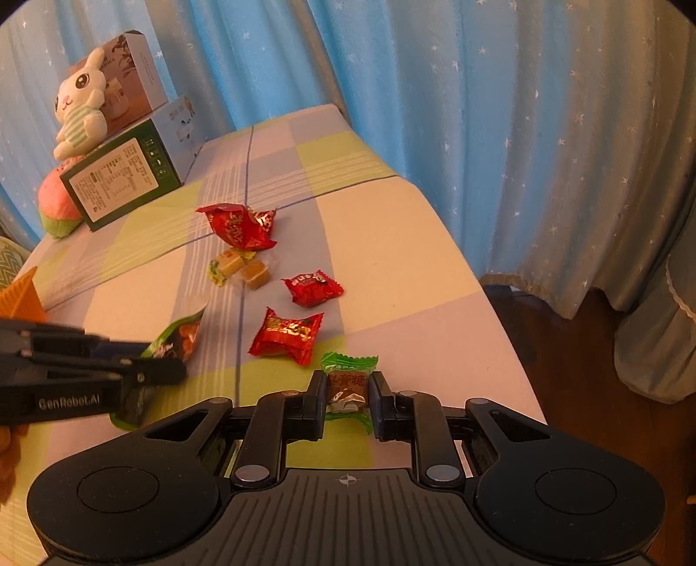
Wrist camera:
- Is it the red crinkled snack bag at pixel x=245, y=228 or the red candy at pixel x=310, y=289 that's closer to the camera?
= red candy
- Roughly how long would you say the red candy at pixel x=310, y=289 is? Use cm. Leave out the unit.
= 3.3
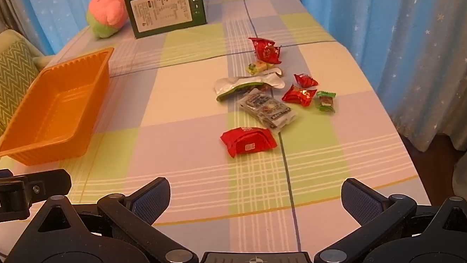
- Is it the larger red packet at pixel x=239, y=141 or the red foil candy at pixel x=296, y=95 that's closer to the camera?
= larger red packet
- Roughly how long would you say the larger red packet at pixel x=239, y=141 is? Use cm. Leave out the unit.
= 6.3
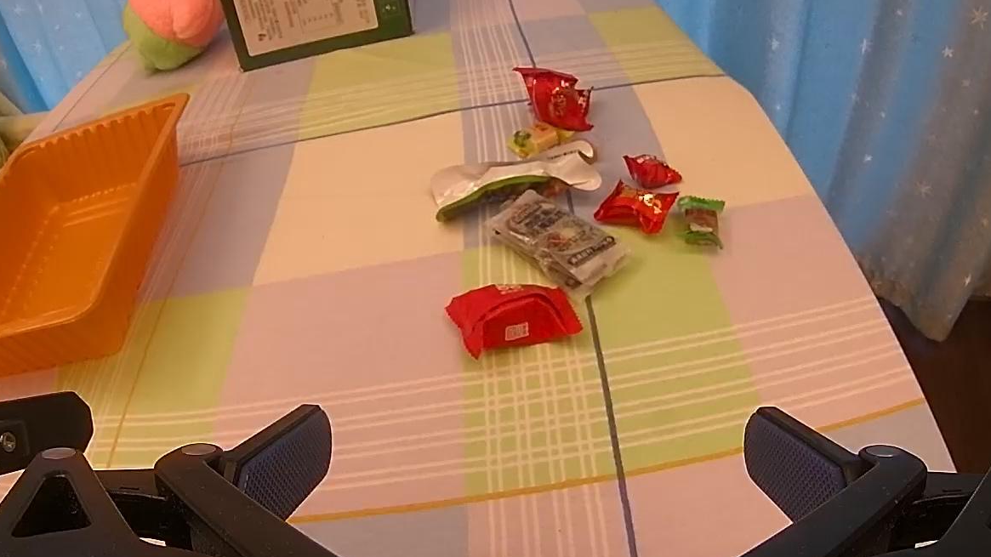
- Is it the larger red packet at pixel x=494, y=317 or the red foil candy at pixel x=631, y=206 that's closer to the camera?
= larger red packet
